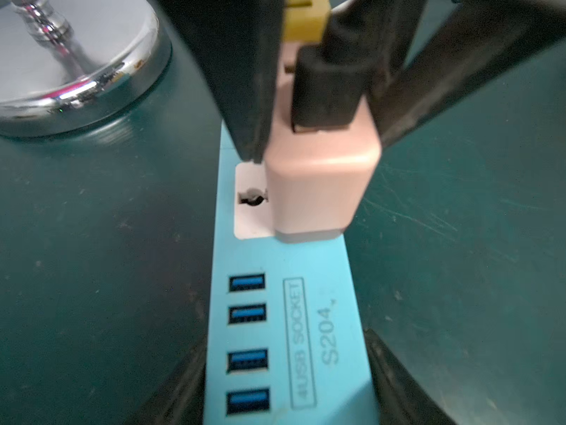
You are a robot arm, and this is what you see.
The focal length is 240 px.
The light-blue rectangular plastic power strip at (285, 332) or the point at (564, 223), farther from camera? The point at (564, 223)
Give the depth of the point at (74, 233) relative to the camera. ~5.0 in
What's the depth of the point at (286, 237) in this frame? ~3.4 in
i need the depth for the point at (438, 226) ~4.5 in
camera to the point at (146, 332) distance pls ~4.1 in
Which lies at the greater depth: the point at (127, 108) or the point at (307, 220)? The point at (127, 108)
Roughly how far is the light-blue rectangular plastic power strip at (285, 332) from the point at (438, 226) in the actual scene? ~3.5 in
